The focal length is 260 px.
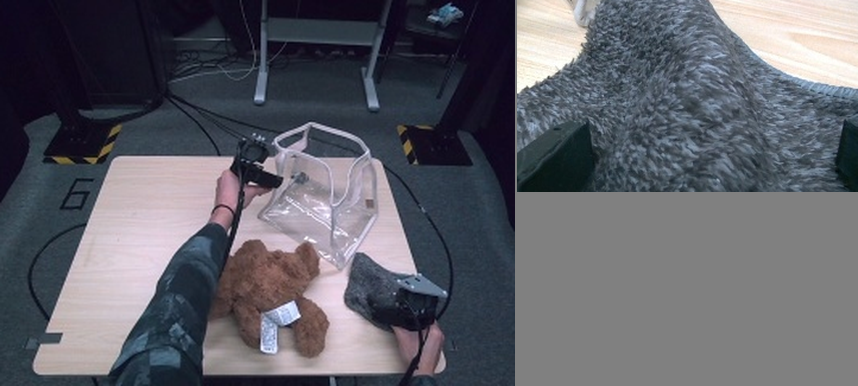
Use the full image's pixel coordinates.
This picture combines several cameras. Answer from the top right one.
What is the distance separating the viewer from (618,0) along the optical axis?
0.389 ft

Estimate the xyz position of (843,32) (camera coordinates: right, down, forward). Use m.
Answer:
(0.097, -0.040, 0.161)

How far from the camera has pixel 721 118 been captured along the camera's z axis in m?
0.075

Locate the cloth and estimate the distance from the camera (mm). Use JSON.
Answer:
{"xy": [689, 115], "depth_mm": 75}

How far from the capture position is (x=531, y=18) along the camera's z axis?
159 mm

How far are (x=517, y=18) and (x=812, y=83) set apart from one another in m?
0.170

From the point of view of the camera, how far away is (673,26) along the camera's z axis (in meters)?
0.100

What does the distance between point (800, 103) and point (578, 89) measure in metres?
0.093

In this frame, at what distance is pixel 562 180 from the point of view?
6.5 centimetres

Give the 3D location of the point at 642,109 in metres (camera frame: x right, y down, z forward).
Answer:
(-0.013, 0.004, 0.074)

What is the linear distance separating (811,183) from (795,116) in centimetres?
3.7

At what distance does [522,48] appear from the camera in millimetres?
145

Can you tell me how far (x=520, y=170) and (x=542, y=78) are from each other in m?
0.089

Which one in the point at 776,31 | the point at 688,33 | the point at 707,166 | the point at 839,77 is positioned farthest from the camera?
the point at 776,31

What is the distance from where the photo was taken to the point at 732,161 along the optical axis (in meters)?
0.066

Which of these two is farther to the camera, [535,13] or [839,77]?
[535,13]

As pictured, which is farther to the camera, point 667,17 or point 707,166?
point 667,17

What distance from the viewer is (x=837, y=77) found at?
0.139 metres
